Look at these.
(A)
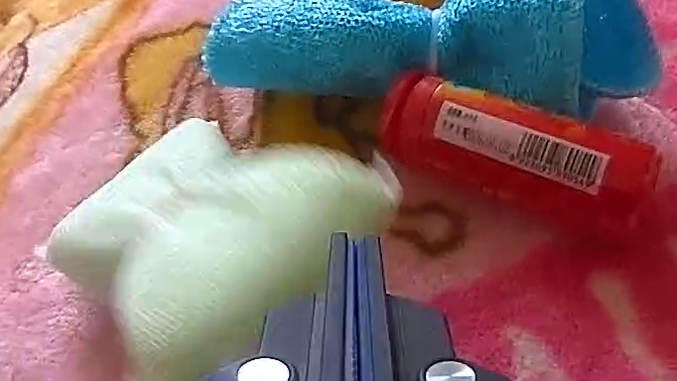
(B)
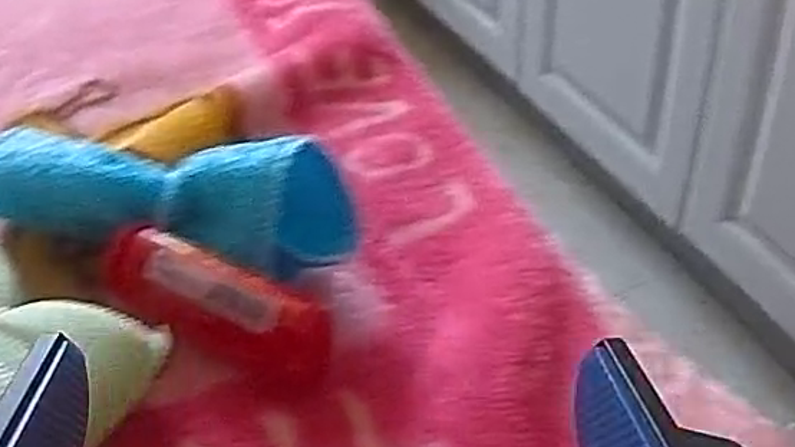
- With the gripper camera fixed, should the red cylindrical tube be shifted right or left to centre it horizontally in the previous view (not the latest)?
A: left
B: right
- A
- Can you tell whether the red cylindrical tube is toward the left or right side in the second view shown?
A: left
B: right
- A
